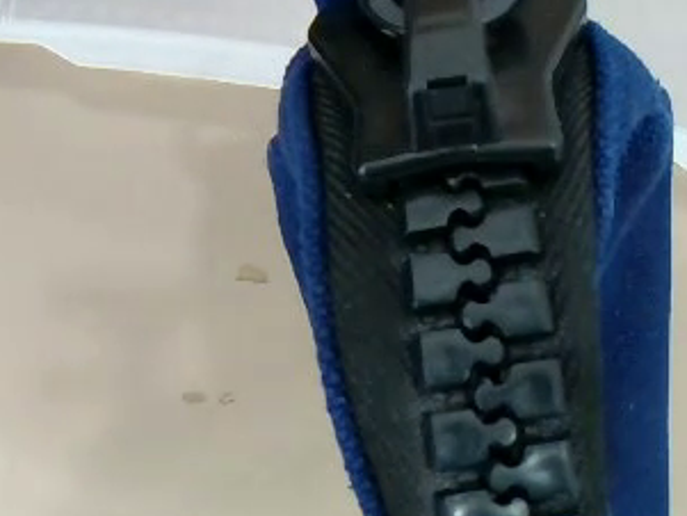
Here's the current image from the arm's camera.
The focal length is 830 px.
* **the spot at pixel (160, 208) range from camera:** 342 mm
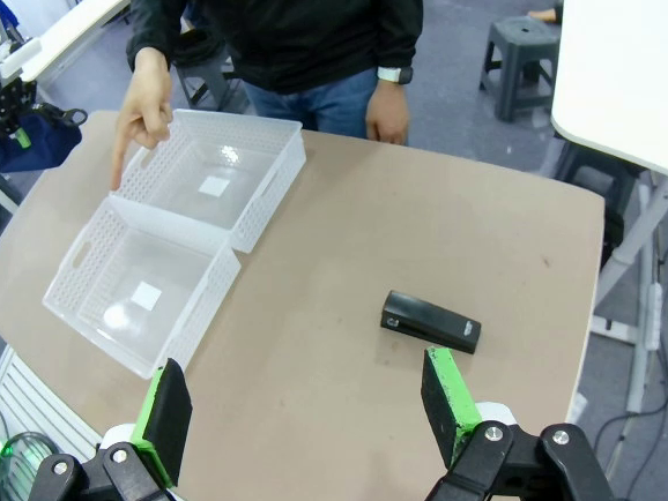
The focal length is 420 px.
* **the stapler located at (429, 321) range from camera:** 448 mm
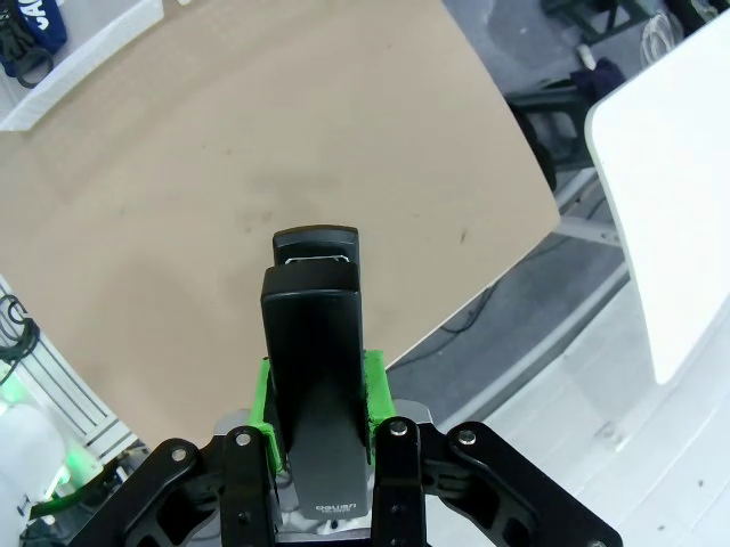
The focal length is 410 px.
* **the black stapler located at (314, 331) range from camera:** 112 mm
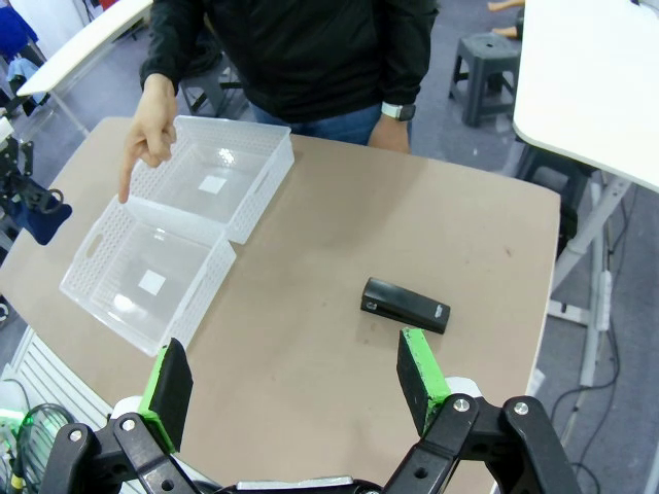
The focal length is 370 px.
* **the tan worktop located at (308, 257) range from camera:** 565 mm
